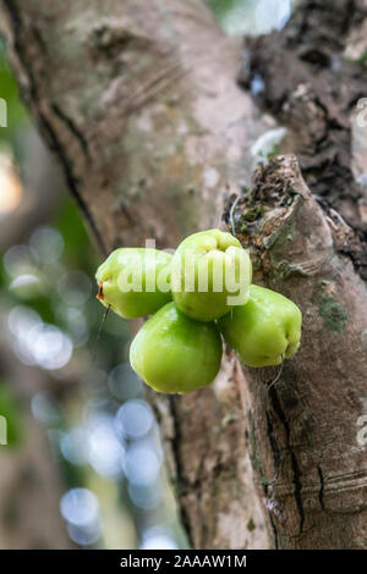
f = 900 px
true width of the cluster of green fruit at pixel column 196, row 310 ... 100 mm
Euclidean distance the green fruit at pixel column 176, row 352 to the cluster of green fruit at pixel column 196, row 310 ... 22 mm
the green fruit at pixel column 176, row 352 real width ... 43 mm
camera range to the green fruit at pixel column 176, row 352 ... 429 mm
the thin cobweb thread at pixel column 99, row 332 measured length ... 30 mm
